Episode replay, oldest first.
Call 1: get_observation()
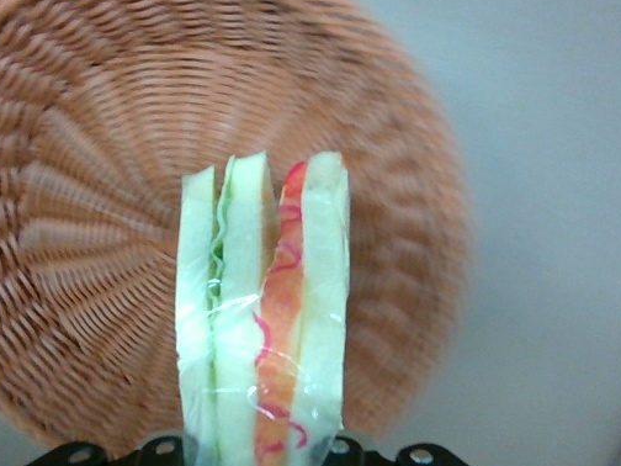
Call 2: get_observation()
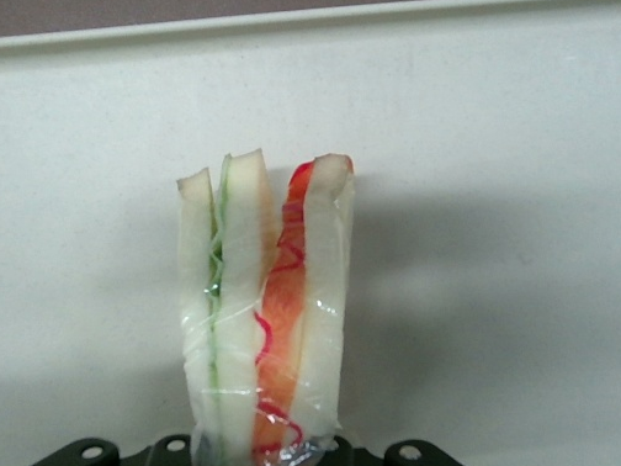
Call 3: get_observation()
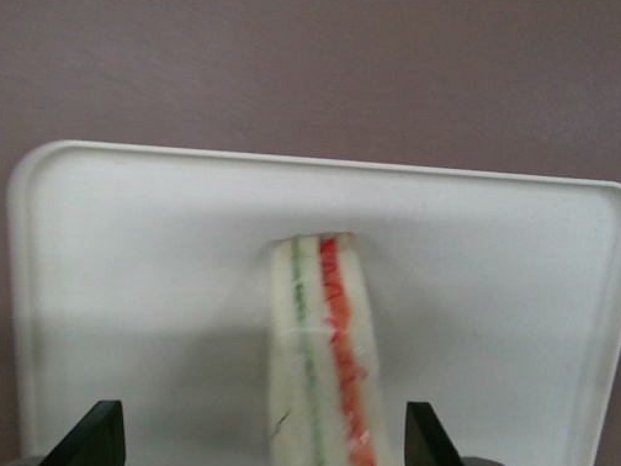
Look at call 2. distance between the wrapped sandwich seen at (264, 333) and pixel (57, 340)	13 centimetres.
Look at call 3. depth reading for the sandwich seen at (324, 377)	23 centimetres.
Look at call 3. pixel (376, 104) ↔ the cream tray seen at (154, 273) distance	16 centimetres.
